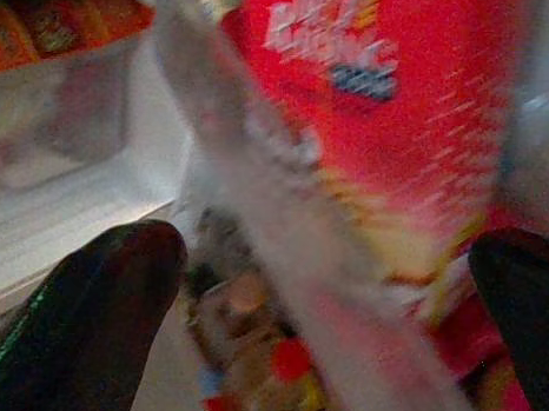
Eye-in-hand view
farther object (the point at x=544, y=395 | the point at x=74, y=183) - the point at x=74, y=183
d(the point at x=544, y=395, the point at x=20, y=13) - 52.6 cm
the point at x=0, y=201 distance from viewpoint - 64.6 cm
depth at the point at x=494, y=258 - 9.2 cm
less depth (the point at x=20, y=13 vs the point at x=64, y=205) - the point at x=20, y=13
